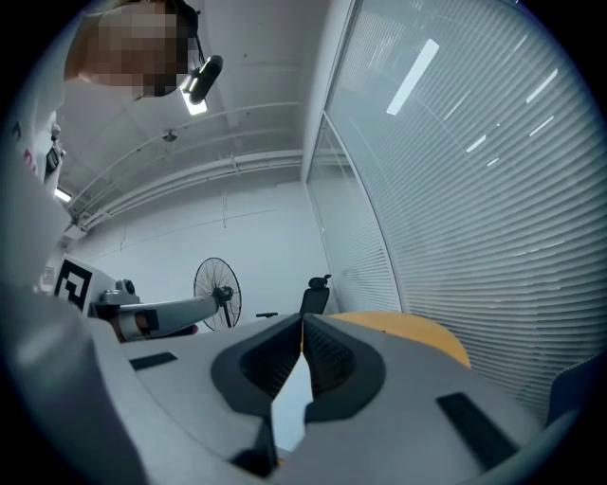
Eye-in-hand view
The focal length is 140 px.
pixel x=246, y=330/pixel x=195, y=189 farther from lens	Pixel x=195, y=189.
pixel x=181, y=184/pixel x=347, y=223 farther from lens	Pixel x=181, y=184.
pixel x=421, y=318/pixel x=252, y=257 farther from lens	Pixel x=252, y=257.
depth of pixel x=172, y=229	6.3 feet.
